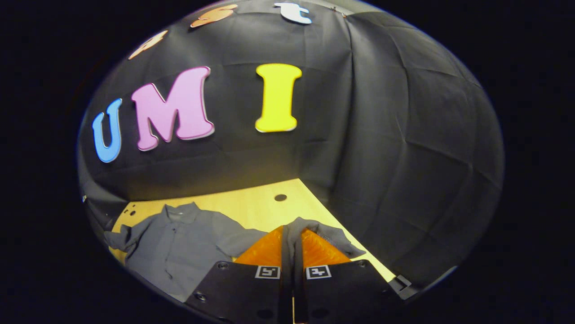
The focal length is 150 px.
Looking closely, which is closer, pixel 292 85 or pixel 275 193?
pixel 292 85

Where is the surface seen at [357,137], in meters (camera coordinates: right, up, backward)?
(0.306, 0.143, -0.570)

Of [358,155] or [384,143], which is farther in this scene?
[358,155]

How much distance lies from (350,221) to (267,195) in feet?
1.486

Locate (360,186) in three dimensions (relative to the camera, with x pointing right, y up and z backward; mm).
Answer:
(327, -108, -593)

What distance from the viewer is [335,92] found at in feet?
1.788

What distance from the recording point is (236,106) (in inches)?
17.36

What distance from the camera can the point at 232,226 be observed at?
1.343 feet

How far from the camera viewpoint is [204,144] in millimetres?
463

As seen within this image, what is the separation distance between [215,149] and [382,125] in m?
0.660

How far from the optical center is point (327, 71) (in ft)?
1.600

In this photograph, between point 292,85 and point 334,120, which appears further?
point 334,120

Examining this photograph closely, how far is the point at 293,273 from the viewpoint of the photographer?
6.7 centimetres

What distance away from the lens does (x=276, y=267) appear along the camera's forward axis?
0.065 meters

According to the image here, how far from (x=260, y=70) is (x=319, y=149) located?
46.2 centimetres

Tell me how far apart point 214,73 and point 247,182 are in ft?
1.750

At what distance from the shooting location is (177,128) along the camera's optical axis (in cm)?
38.4
